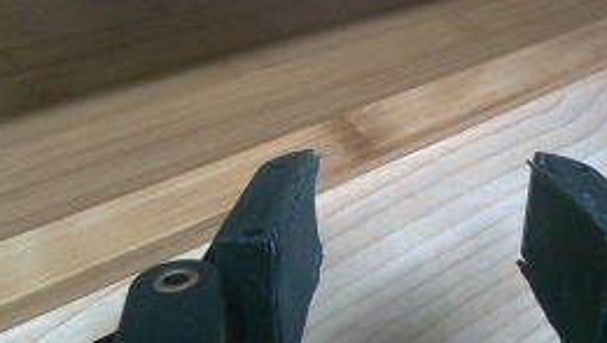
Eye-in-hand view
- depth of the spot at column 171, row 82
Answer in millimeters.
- 197 mm
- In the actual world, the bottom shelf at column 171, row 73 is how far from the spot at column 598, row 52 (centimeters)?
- 17 cm
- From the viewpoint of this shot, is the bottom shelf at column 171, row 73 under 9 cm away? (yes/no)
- no
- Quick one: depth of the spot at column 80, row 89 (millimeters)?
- 195 mm
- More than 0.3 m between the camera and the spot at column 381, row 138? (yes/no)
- no
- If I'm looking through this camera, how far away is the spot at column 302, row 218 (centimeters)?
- 9 cm
